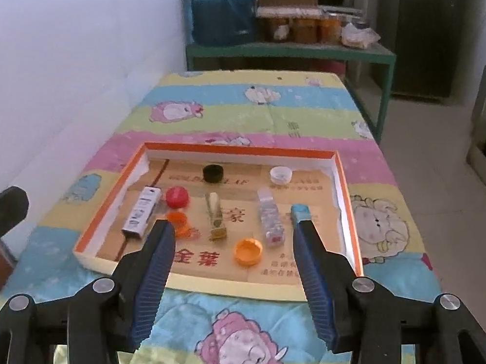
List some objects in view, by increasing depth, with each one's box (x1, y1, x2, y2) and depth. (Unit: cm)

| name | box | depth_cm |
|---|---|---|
| small blue object | [293, 224, 338, 350] | 8.1 |
| small blue object | [128, 223, 175, 349] | 8.4 |
| orange bottle cap | [234, 238, 263, 267] | 31.5 |
| small white box | [122, 187, 162, 238] | 33.9 |
| orange bottle cap | [165, 211, 187, 232] | 34.5 |
| small blue object | [290, 204, 311, 228] | 34.8 |
| red ball | [165, 186, 189, 209] | 37.4 |
| white bottle cap | [270, 166, 292, 185] | 41.7 |
| black bottle cap | [202, 164, 224, 184] | 42.4 |

